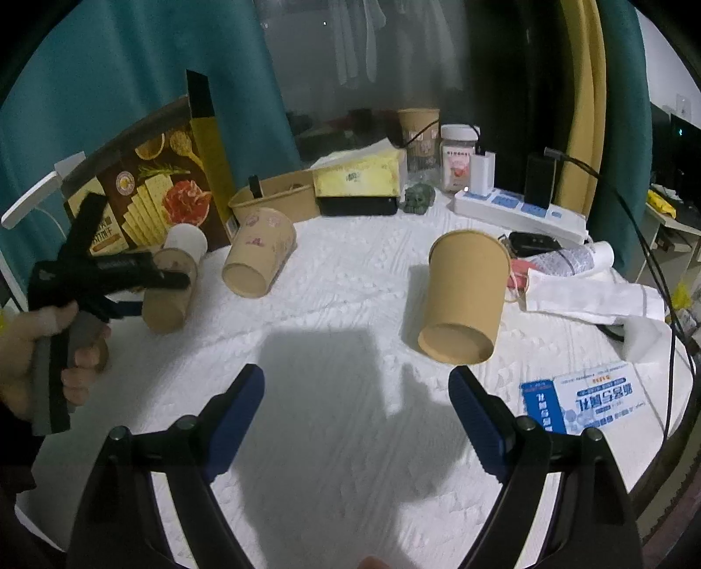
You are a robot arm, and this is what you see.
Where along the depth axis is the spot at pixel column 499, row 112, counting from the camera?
0.669 m
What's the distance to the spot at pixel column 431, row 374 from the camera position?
0.180 m
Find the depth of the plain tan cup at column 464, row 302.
0.154 m
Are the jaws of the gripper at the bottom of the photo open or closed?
They are open.
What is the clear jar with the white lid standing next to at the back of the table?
It is standing next to a tall brown patterned cup.
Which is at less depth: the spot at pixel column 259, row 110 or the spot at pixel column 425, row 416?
the spot at pixel column 425, row 416
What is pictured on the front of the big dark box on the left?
It shows food, including pale yellow strips and something red and meaty.
